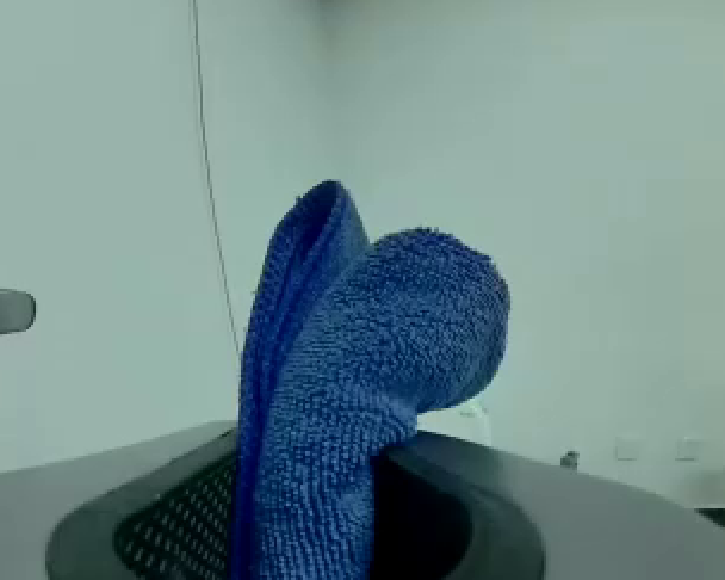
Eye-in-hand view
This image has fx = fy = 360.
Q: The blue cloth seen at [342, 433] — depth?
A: 8.1 cm
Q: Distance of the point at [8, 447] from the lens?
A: 49.6 cm
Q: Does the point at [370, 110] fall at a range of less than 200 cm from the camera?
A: yes
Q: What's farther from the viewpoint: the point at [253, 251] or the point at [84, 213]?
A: the point at [253, 251]
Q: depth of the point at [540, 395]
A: 135.9 cm
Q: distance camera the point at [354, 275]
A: 9.7 cm
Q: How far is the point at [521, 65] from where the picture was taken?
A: 120.7 cm
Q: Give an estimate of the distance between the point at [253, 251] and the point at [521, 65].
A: 123.9 cm
